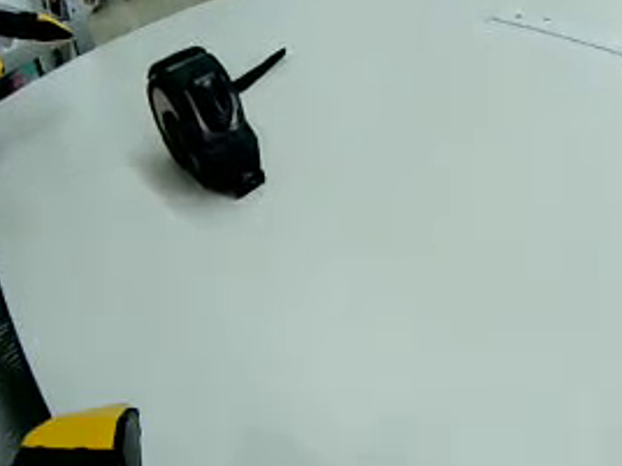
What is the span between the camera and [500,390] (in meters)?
0.196

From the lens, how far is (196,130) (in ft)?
1.021

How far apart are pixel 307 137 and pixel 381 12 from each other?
1.016ft

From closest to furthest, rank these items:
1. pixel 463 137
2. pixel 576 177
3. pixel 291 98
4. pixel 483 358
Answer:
1. pixel 483 358
2. pixel 576 177
3. pixel 463 137
4. pixel 291 98

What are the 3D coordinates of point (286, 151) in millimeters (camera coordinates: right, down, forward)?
(-19, -59, 360)

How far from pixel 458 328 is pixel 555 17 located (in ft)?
1.613

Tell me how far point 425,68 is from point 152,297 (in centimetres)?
32.3

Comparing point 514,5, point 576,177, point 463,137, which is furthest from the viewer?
point 514,5

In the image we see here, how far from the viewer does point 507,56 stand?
441 millimetres

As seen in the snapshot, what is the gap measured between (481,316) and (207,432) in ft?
0.463

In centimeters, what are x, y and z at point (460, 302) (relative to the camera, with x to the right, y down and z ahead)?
(7.4, 3.6, 23.6)

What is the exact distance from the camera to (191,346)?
24.3 centimetres

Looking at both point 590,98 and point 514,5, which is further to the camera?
point 514,5

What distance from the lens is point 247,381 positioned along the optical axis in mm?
223

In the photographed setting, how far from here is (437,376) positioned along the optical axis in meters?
0.208

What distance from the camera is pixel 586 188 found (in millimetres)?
280

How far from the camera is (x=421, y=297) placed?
243 mm

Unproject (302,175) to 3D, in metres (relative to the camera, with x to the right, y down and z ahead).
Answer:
(-0.006, -0.039, 0.336)

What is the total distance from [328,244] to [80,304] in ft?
0.519

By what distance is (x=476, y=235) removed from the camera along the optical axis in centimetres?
26.8

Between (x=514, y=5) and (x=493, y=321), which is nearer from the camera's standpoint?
(x=493, y=321)

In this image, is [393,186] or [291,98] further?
[291,98]

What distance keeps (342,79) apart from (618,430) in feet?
1.215
